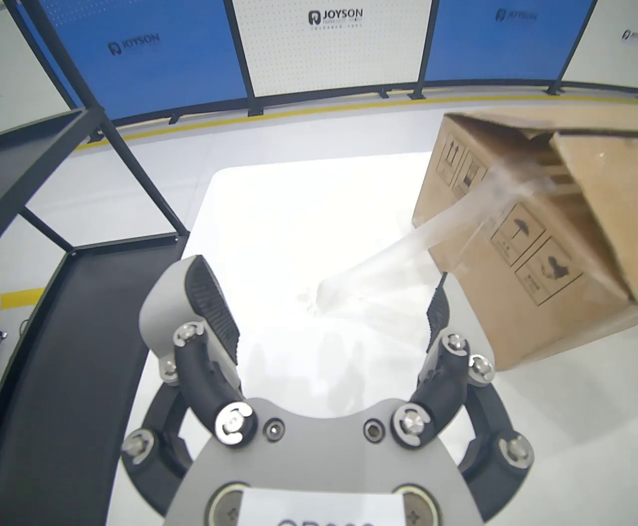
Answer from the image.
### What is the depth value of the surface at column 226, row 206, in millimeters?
about 433 millimeters

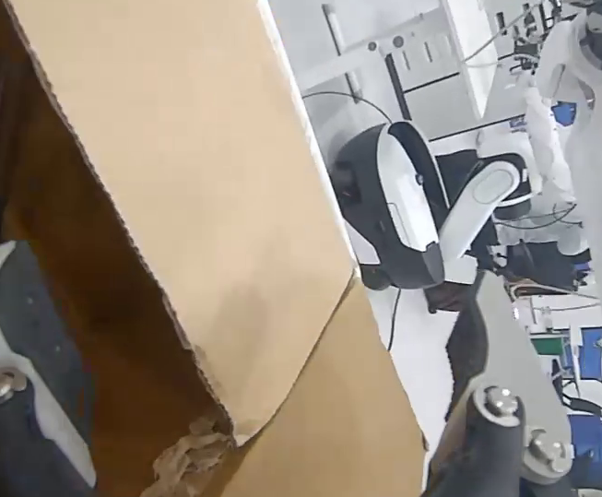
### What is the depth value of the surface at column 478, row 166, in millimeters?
about 1799 millimeters

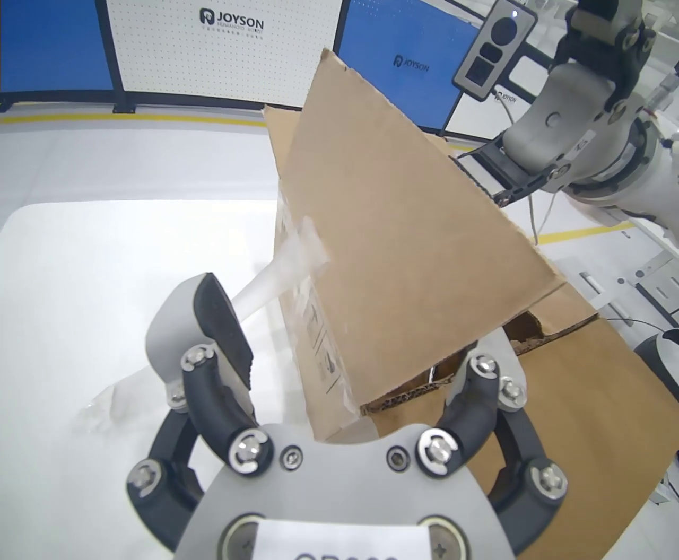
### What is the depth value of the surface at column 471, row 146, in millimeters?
about 3002 millimeters

